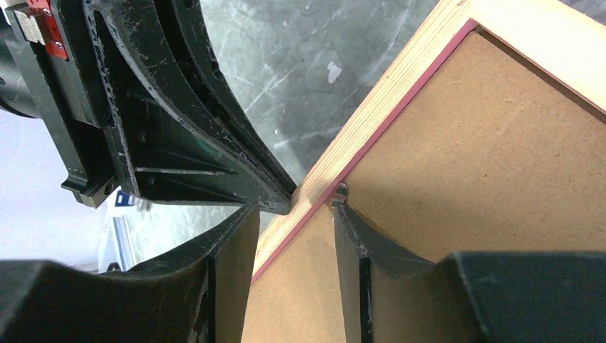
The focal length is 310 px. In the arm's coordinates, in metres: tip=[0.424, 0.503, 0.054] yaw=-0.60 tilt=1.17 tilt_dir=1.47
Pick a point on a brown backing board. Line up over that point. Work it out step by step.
Brown backing board: at (476, 178)
Going straight down, the gripper lands at: (323, 208)
Gap right in the image ~ 0.072 m
Gap up in the image ~ 0.013 m
Image right, in the arm's axes = (cos(yaw), sin(yaw)) = (cos(-0.60), sin(-0.60)) = (0.825, -0.565)
Image up, in the arm's axes = (-sin(yaw), cos(yaw)) = (0.565, 0.825)
Move = gap right * image right + gap up * image up = 0.072 * (0.825, -0.565) + 0.013 * (0.565, 0.825) = (0.067, -0.030) m
New position = tip + move = (0.424, 0.503) + (0.067, -0.030) = (0.491, 0.473) m
Length of the move = sqrt(0.067**2 + (-0.030)**2) = 0.073 m
Already lined up (within 0.02 m)? 0.073 >= 0.02, so no
